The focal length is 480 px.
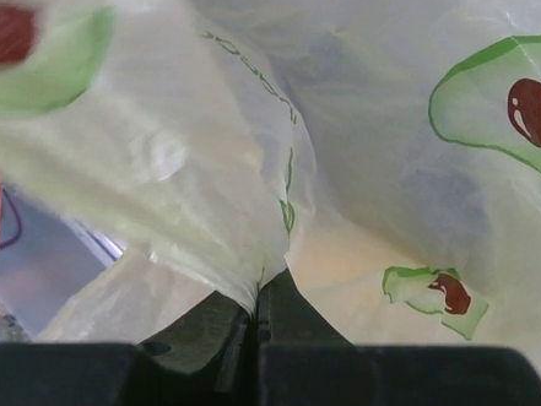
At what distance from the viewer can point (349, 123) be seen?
0.25 metres

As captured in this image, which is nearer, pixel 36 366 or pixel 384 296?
pixel 36 366

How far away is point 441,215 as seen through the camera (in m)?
0.24

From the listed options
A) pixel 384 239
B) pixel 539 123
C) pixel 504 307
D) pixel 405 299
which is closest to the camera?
pixel 539 123

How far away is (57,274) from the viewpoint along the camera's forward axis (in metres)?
0.66

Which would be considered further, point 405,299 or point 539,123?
point 405,299

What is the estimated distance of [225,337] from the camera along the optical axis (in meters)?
0.08

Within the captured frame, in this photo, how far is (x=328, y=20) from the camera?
0.797ft

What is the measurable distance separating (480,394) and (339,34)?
9.20 inches

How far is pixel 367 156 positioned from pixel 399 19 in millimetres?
70

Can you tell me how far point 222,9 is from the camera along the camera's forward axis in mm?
264

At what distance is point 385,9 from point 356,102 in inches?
1.86

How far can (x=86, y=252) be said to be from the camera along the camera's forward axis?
570 mm

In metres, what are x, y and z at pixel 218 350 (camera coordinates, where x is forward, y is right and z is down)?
(0.074, -0.008, 0.023)

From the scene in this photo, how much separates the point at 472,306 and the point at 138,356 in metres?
0.22

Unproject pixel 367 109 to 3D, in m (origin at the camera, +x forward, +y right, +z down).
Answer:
(0.247, 0.050, -0.048)

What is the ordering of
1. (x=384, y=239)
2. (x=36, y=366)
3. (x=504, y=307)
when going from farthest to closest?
(x=384, y=239)
(x=504, y=307)
(x=36, y=366)

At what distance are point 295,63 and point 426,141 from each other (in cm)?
8.3

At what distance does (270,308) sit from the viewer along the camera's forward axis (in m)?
0.10

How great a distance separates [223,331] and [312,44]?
0.20m

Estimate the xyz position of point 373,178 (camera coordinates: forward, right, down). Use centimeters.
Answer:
(25.6, 5.5, -1.3)

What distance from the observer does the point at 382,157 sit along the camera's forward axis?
0.818 ft

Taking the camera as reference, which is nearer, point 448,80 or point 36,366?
point 36,366
